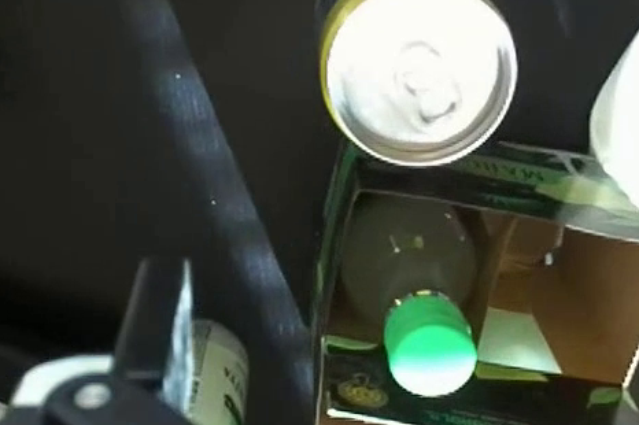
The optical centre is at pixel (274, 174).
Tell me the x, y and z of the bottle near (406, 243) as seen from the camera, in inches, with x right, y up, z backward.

(1.8, -0.9, -13.6)

